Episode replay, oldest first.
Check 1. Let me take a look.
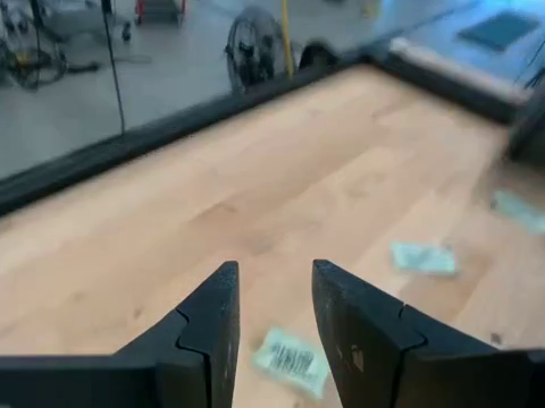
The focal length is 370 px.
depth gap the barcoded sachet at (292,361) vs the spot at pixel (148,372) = 244 millimetres.
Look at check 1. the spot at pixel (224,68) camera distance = 2545 millimetres.
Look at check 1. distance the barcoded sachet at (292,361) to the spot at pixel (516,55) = 4100 millimetres.
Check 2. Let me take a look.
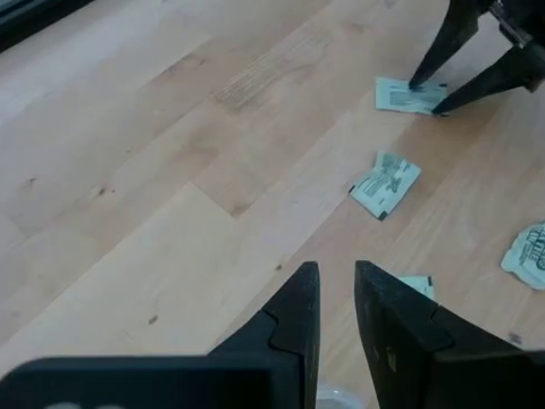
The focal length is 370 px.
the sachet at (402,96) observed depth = 306 millimetres.
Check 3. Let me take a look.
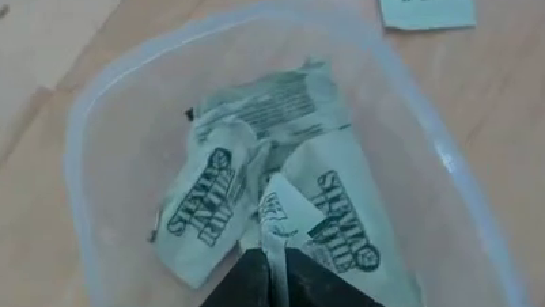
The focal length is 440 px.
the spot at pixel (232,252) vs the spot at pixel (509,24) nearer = The spot at pixel (232,252).
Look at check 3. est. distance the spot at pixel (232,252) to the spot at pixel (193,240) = 14 millimetres.
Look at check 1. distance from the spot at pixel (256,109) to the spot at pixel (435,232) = 289 millimetres.
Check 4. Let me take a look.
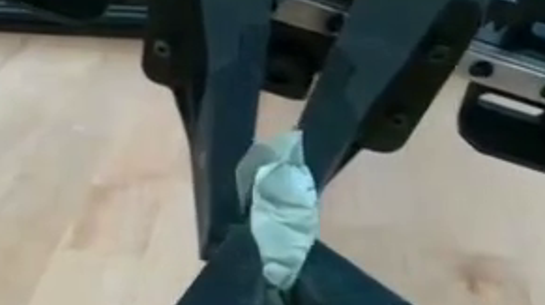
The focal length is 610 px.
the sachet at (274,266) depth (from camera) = 92 millimetres.
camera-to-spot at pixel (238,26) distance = 137 millimetres.
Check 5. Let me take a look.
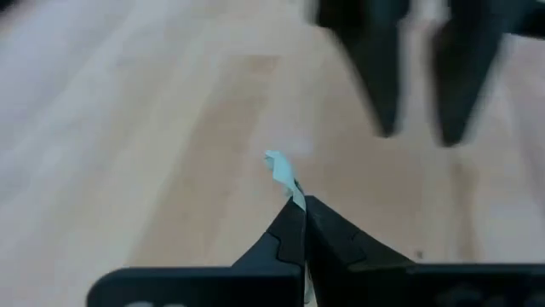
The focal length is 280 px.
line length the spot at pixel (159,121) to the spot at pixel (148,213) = 78 millimetres.
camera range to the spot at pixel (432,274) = 35 millimetres.
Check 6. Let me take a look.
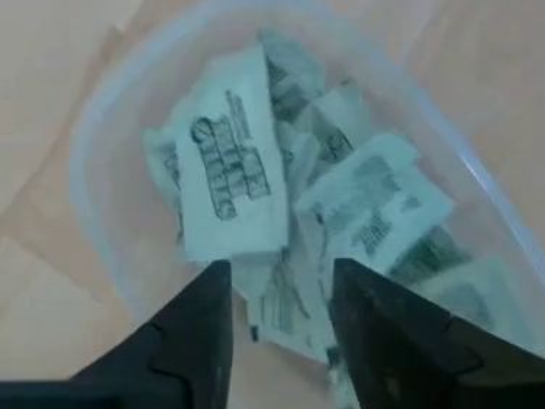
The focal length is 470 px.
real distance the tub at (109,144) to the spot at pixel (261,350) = 98 millimetres.
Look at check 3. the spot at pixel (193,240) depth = 135 millimetres.
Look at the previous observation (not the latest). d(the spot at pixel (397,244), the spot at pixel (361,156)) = 60 millimetres.
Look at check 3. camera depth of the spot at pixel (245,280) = 84 millimetres.
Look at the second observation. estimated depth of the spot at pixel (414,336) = 62 millimetres.
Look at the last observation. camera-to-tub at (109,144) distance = 177 millimetres.
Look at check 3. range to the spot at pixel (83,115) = 160 millimetres.
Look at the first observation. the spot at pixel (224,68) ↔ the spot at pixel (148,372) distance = 2708 millimetres.
